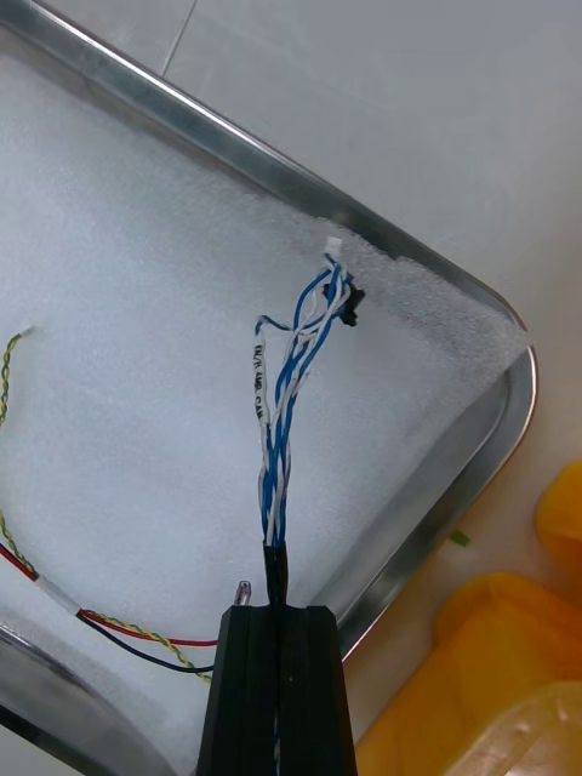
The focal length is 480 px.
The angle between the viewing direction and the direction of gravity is 13°.
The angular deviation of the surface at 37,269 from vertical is 89°.
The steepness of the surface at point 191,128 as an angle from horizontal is 24°.
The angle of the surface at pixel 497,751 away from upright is 89°.
